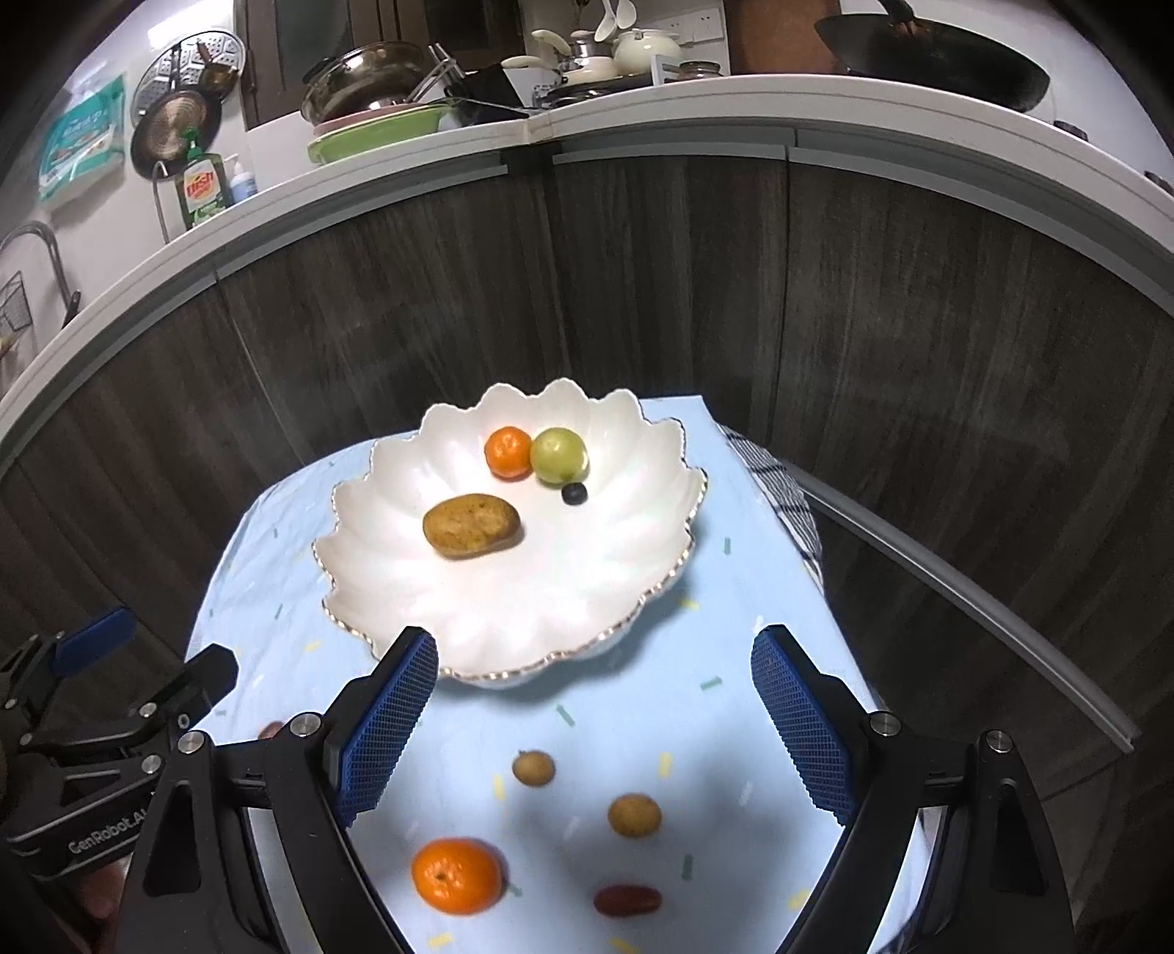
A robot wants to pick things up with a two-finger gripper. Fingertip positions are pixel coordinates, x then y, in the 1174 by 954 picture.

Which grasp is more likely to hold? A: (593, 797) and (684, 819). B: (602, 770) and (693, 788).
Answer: A

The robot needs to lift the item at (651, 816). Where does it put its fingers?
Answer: [[634, 855], [636, 780]]

